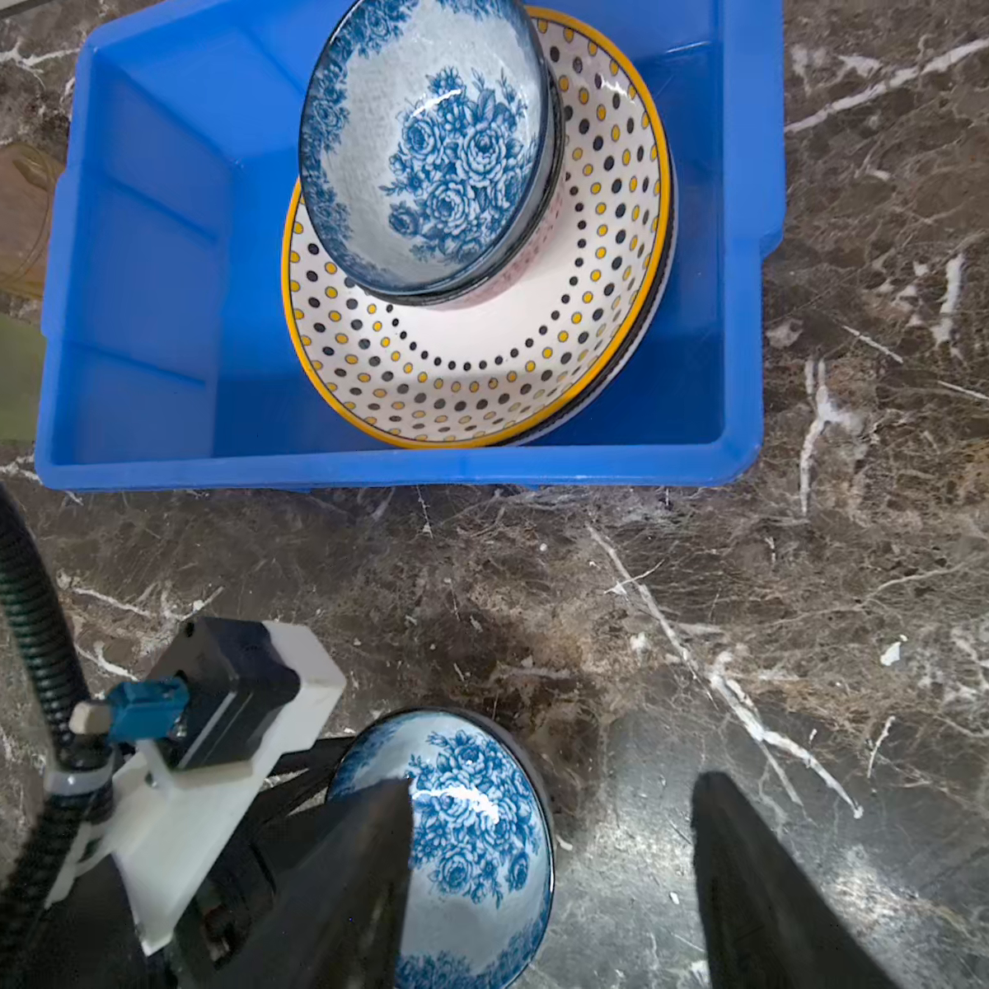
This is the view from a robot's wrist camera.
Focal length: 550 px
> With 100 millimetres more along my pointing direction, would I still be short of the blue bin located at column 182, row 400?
Yes
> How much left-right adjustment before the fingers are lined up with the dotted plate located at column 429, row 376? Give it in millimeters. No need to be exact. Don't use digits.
Sixty-two millimetres to the left
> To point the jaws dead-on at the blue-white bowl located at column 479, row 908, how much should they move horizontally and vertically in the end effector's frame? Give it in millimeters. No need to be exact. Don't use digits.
Thirty-three millimetres to the left, one hundred ninety-six millimetres down
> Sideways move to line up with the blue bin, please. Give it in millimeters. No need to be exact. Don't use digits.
Two hundred thirty-seven millimetres to the left
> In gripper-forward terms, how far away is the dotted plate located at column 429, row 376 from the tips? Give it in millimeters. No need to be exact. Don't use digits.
Two hundred twenty-four millimetres
